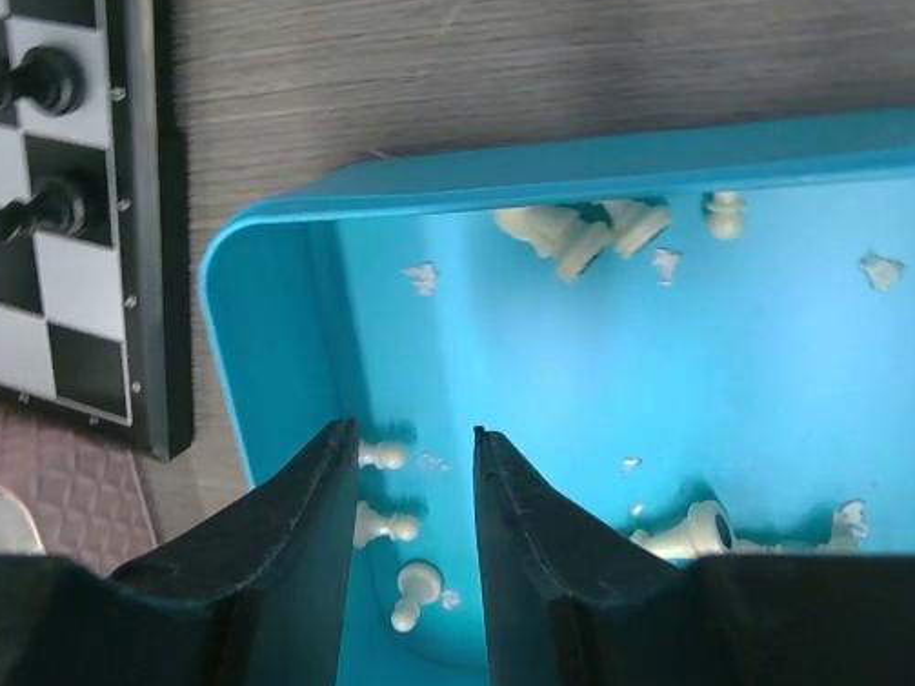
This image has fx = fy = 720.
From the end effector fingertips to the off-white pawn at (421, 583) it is 4.5 in.
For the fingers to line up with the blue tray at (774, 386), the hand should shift 3.7 in right.
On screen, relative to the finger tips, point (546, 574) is lower.
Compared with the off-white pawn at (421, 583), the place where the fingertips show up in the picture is higher.
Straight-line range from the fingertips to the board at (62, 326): 6.1 in.
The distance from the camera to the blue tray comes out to 7.4 in.
